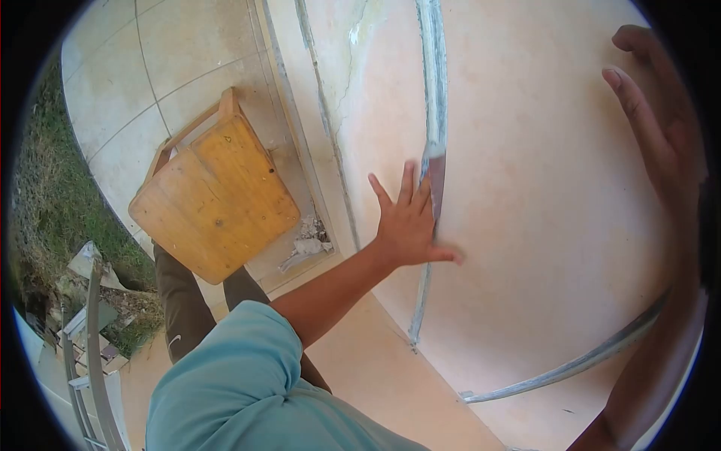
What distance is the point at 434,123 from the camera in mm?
261

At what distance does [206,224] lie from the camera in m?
0.376

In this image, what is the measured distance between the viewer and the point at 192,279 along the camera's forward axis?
1.976ft

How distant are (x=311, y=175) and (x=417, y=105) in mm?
716

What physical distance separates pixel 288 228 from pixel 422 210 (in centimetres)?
29.8

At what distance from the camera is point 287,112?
0.718m

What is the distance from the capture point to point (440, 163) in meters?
0.271

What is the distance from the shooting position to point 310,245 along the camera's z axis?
3.781 feet

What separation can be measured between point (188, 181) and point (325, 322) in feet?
1.091

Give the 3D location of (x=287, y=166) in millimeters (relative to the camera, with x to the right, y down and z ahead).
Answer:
(-307, -285, 903)

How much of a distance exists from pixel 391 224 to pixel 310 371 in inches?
17.50

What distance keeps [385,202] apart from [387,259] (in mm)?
91

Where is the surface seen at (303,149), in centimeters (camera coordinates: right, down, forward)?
(-21.5, -31.9, 80.4)

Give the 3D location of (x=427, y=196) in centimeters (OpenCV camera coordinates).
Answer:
(9.5, -5.6, 32.4)

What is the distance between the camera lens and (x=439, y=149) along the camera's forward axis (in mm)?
285

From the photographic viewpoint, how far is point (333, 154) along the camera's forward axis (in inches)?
24.04

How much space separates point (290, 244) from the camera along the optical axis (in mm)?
1139
